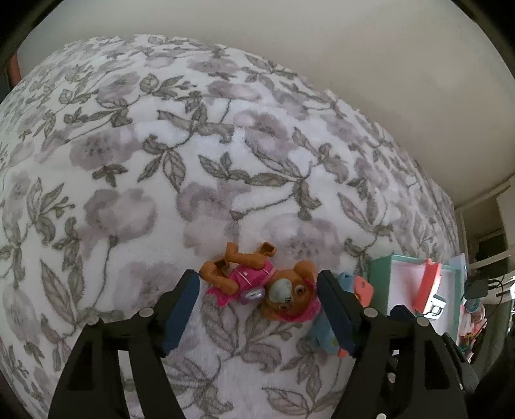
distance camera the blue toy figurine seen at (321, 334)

Maybe 5.1 inches.

